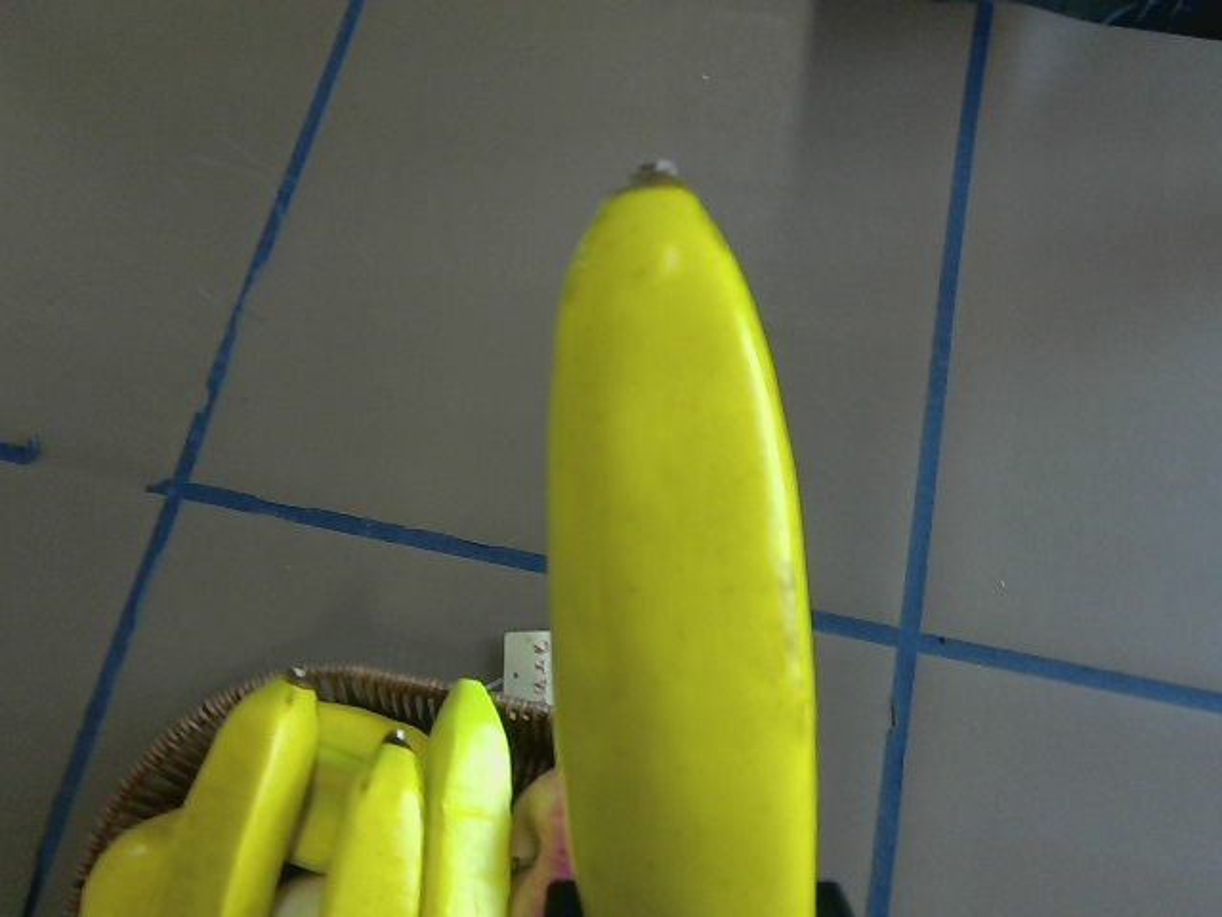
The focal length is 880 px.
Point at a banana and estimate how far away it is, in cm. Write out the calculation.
Pixel: (676, 564)
Edges: (549, 550), (801, 538)
Apparent size = √((801 - 549)² + (550 - 538)²) = 252 px
Physical size ≈ 3.3 cm
Distance from the camera = focal length · physical size / apparent size = 880 · 3.3 / 252 = 11.5 cm
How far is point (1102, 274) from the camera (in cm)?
49.9
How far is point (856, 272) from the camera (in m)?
0.507
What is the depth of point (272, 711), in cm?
35.5
